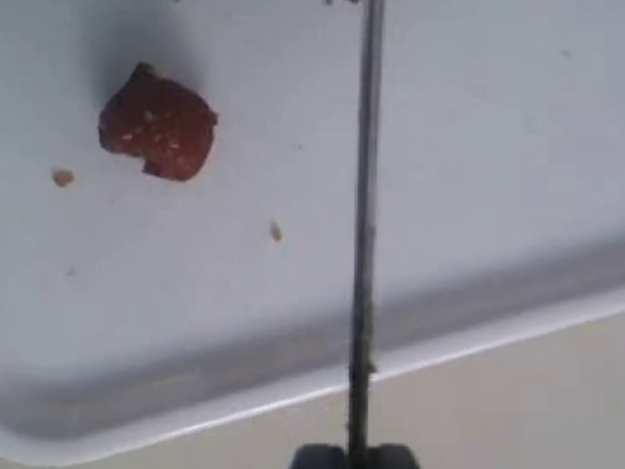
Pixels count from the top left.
Please estimate how far point (313, 91) lies from point (289, 353). Report lengths in cm. Answer in JSON. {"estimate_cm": 7.1}
Range to point (313, 91) (cm)? Answer in JSON. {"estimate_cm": 23.2}
how far is it point (598, 143) to point (344, 65)
Report lengths in cm. Answer in JSON. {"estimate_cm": 7.2}
Distance of point (434, 313) from the lens (cm)? Answer in JSON. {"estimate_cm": 22.0}
Is it more than 10 centimeters from the camera to point (405, 214)? Answer in JSON. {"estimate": true}
What's the range from the camera to point (209, 169) (cm)? Answer in JSON. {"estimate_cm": 22.8}
